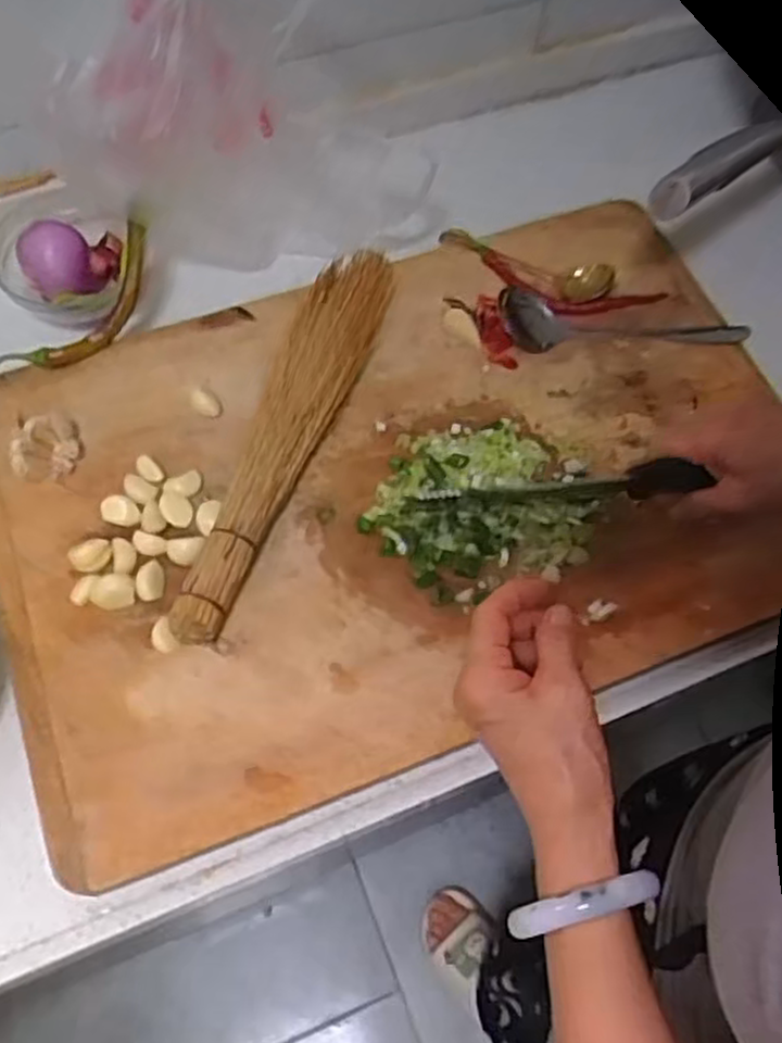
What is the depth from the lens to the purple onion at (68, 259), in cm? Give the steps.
Opposite edges: (16, 259), (121, 259)
True size parallel to the image plane ≈ 8.6 cm
Apparent size = 121 − 16 = 105 px
Focal length ≈ 830 px
Depth = focal length × true size / apparent size = 830 × 8.6 / 105 = 68.0 cm
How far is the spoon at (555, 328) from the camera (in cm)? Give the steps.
Opposite edges: (498, 298), (747, 340)
True size parallel to the image plane ≈ 20.9 cm
Apparent size = √((747 − 498)² + (340 − 298)²) = 253 px
Depth = focal length × true size / apparent size = 830 × 20.9 / 253 = 68.6 cm
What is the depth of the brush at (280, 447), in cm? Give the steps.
Opposite edges: (370, 251), (194, 645)
True size parallel to the image plane ≈ 32.1 cm
Apparent size = √((370 − 194)² + (645 − 251)²) = 432 px
Depth = focal length × true size / apparent size = 830 × 32.1 / 432 = 61.7 cm
